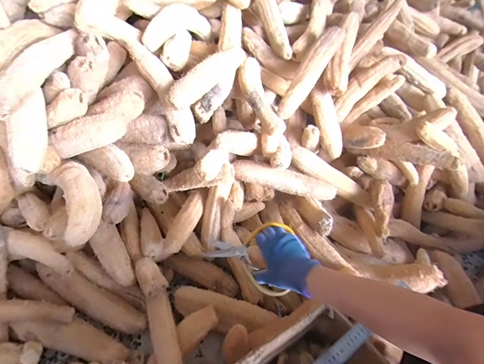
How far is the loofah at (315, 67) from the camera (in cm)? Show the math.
Edges: (337, 26), (280, 118)
Real size ≈ 34.8 cm
Apparent size = √((337 - 280)² + (118 - 26)²) = 108 px
Focal length ≈ 280 px
Depth = focal length × real size / apparent size = 280 × 34.8 / 108 = 90.2 cm
